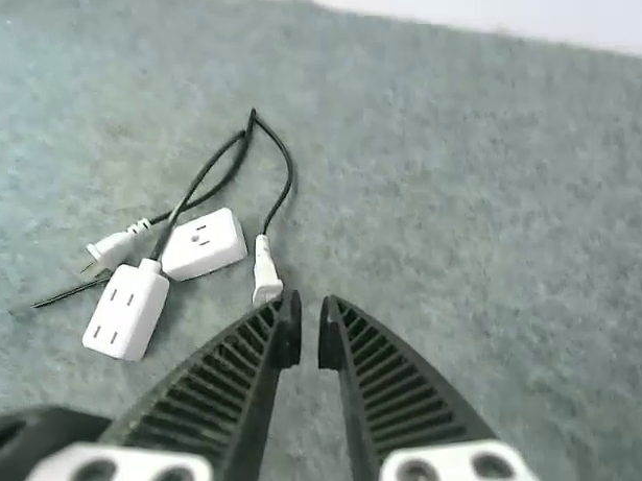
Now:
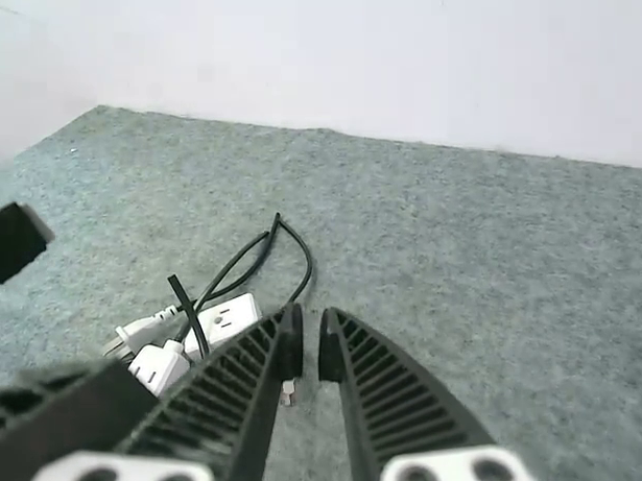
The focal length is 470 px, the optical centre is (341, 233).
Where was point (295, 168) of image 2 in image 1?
[270, 50]
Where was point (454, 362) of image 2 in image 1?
[440, 280]
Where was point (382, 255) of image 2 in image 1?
[367, 159]
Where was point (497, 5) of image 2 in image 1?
out of view
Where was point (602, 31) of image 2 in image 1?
out of view
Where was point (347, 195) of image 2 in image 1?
[328, 86]
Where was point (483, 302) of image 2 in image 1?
[472, 214]
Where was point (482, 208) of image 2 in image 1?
[476, 104]
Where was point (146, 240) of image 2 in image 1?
[106, 139]
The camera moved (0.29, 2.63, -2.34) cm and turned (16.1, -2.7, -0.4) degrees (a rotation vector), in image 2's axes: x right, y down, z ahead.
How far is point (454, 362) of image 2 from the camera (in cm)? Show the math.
Match in image 1: (440, 280)
Lens distortion: small
With the camera's turn undone = (440, 280) rotated by (-16.1, 2.7, 0.4) degrees = (471, 423)
Disparity in y = 423 − 362 = 61 px
Pixels from centre = 423 − 233 = 190 px
Depth = (focal length × move down − pixels from centre × move ahead) / disparity = (470 × 2.63 − 190 × (-2.34)) / 61 = (1236.1 − (-444.6)) / 61 = 1680.7 / 61 = 27.6 cm
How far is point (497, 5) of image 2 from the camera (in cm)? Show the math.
Match in image 1: out of view, so can't triangulate
Depth ≈ 35.3 cm
